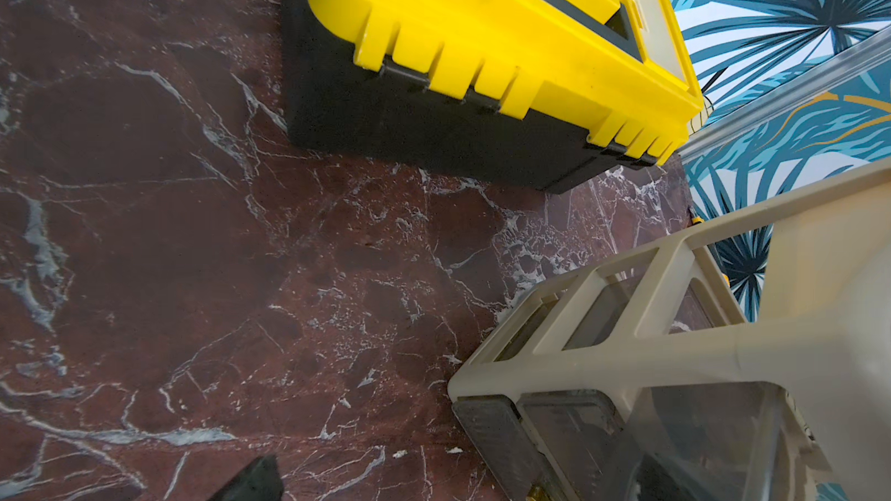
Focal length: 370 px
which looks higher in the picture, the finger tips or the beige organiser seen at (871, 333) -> The beige organiser seen at (871, 333)
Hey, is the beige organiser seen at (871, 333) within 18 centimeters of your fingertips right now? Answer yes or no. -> Yes
